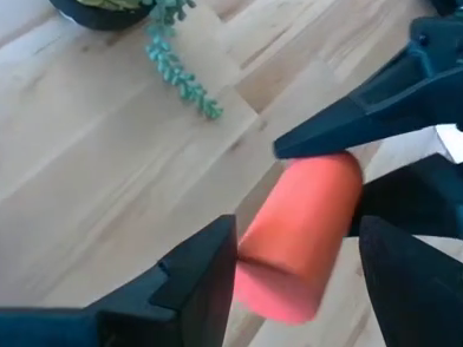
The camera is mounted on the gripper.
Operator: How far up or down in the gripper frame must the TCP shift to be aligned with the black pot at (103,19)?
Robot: Should be 0.06 m up.
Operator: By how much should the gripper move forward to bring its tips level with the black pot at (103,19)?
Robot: It's 0.22 m.
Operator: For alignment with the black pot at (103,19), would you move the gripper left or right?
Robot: Left, no doubt.
